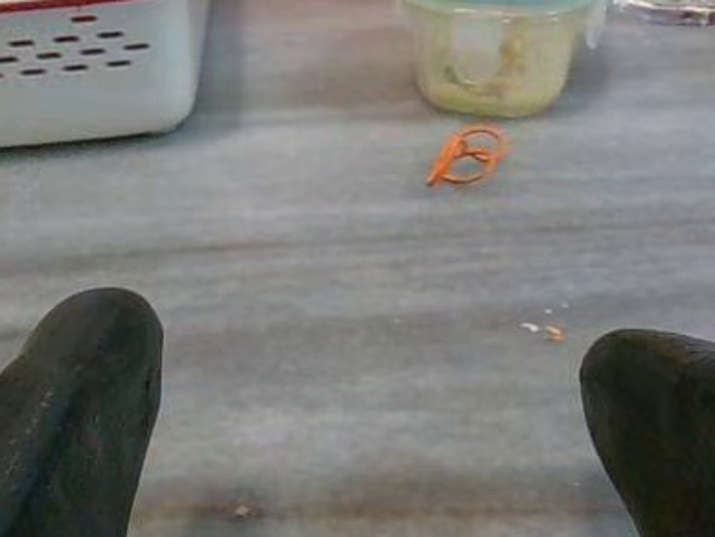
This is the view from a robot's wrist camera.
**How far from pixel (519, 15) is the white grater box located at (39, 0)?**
About 14.6 cm.

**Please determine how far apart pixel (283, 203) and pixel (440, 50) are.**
About 8.1 cm.

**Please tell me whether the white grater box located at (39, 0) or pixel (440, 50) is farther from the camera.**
Pixel (440, 50).

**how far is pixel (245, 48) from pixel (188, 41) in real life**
About 9.0 cm.

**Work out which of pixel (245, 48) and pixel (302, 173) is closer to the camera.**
Pixel (302, 173).

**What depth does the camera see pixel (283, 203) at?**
About 22.1 cm.

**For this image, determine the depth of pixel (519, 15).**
About 23.9 cm.

